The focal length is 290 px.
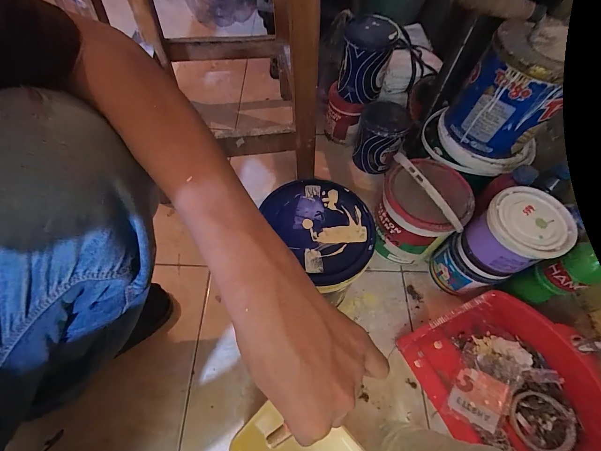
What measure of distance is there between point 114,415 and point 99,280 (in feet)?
1.234

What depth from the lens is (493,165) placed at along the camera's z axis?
1.689 ft

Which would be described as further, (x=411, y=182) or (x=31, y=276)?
(x=411, y=182)

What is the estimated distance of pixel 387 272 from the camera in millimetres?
610

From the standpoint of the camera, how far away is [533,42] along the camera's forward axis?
0.409 m

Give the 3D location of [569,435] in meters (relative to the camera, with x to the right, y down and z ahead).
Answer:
(0.411, 0.321, 0.449)

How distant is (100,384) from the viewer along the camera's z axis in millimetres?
482

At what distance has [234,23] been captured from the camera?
104.1cm

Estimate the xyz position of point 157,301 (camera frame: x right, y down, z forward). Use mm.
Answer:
(-255, 135, 523)

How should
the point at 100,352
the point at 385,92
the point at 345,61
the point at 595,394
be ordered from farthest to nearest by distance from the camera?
the point at 385,92 > the point at 345,61 > the point at 595,394 > the point at 100,352

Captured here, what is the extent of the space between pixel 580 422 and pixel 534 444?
75 mm

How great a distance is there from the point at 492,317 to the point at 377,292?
20.9cm

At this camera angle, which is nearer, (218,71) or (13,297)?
(13,297)

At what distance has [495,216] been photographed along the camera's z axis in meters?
0.423

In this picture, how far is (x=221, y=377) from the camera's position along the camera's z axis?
0.500 metres

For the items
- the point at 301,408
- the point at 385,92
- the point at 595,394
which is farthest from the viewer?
the point at 385,92

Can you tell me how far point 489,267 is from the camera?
47.4cm

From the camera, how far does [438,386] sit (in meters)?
0.504

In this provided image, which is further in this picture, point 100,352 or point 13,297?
point 100,352

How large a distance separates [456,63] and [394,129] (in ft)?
0.524

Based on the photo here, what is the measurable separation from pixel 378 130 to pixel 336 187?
0.227 m

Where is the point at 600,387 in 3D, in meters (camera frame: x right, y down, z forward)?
(0.448, 0.243, 0.440)

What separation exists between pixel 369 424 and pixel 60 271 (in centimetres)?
48.3
